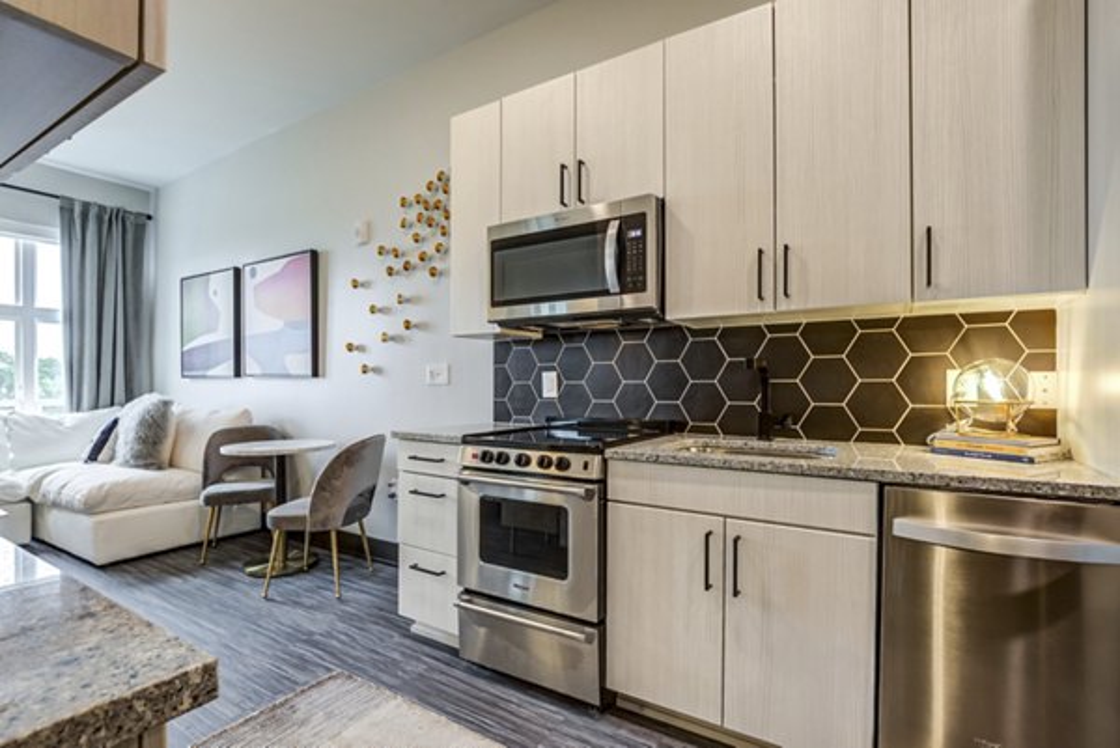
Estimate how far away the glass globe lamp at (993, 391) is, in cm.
185.8
